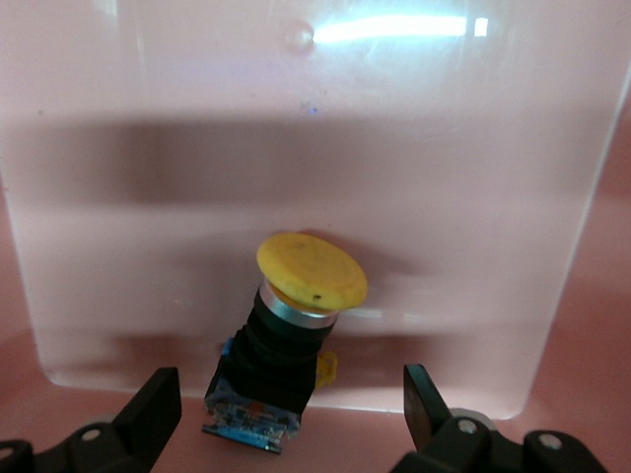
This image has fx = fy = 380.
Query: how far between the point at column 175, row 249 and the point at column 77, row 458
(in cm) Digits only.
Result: 7.7
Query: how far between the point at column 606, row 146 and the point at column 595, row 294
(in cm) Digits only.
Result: 5.1
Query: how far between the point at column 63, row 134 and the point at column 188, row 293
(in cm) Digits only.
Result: 7.6
